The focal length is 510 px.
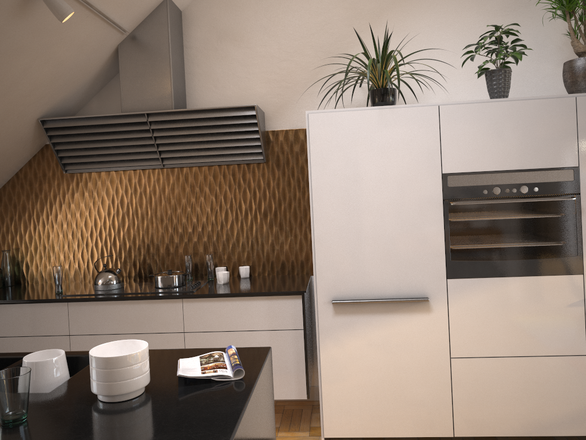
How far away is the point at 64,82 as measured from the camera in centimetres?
340

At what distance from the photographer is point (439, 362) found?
2885 millimetres

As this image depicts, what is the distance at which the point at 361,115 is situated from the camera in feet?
9.51

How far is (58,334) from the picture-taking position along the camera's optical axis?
3.28m

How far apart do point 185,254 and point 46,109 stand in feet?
4.60

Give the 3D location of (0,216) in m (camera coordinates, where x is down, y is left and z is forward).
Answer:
(0.14, 2.27, 3.93)

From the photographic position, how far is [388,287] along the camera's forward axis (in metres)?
2.90

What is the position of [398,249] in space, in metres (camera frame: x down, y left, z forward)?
(0.29, -0.60, 2.90)

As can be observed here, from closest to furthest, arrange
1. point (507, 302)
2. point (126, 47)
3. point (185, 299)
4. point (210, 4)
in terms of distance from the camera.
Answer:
point (507, 302) → point (185, 299) → point (126, 47) → point (210, 4)

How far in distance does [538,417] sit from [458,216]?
1.21 m

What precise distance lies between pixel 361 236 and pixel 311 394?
1.49 meters

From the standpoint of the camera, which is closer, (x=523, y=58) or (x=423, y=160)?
(x=423, y=160)

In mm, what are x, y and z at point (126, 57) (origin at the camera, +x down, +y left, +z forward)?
(-974, 1151, 3510)

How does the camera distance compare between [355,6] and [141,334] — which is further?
[355,6]

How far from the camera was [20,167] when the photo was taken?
3.89 meters

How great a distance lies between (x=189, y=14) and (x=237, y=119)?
0.97 metres

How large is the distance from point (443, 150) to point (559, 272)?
93 cm

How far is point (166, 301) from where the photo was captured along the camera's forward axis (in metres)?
3.21

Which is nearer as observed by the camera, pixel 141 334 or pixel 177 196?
pixel 141 334

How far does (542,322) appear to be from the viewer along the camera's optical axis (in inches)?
112

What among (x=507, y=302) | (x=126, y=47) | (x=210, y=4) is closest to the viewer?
(x=507, y=302)

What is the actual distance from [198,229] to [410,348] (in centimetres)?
176

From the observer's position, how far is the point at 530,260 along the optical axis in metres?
2.83
